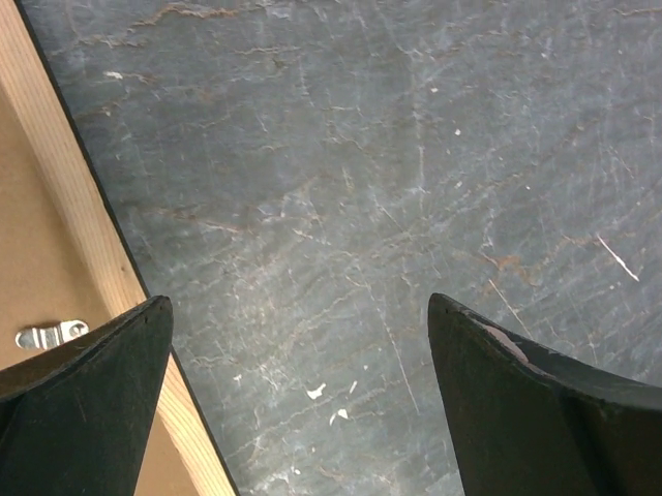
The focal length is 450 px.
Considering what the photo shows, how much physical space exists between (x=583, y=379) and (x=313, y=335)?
0.523 ft

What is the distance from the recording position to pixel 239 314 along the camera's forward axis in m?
0.208

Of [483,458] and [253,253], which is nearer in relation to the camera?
[483,458]

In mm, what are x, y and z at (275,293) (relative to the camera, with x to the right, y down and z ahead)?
(-27, 22, 213)

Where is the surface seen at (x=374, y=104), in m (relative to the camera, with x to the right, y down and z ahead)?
(0.020, -0.066, 0.206)

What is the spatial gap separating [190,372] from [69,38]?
5.72 inches

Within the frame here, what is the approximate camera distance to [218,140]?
18.1cm

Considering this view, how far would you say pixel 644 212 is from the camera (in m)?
0.315

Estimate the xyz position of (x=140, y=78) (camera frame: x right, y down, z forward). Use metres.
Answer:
(-0.071, -0.064, 0.162)

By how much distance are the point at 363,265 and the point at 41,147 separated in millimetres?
149

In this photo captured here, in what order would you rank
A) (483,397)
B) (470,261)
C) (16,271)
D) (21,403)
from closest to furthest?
(21,403) → (483,397) → (16,271) → (470,261)

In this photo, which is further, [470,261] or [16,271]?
[470,261]

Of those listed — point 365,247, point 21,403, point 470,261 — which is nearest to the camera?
point 21,403

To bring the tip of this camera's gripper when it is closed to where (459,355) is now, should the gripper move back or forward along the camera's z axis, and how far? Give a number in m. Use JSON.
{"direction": "back", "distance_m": 0.029}

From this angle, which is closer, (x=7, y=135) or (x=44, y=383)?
(x=44, y=383)

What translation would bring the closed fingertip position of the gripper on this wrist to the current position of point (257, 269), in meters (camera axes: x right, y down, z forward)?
(-0.023, -0.009, 0.056)

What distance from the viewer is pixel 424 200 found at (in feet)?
0.768

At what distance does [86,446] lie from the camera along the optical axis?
3.38 inches

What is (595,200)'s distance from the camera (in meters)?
0.290

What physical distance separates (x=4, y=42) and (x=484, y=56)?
0.664 ft

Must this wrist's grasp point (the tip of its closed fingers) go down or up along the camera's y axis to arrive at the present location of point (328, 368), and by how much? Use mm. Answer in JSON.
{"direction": "down", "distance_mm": 45}

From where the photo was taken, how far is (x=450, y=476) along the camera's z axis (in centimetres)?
31.1

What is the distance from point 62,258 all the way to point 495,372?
15.0 centimetres

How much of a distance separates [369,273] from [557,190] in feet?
0.426

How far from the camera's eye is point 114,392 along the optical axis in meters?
0.099

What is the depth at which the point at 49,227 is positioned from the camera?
15.5cm

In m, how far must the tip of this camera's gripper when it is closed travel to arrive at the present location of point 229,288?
0.064
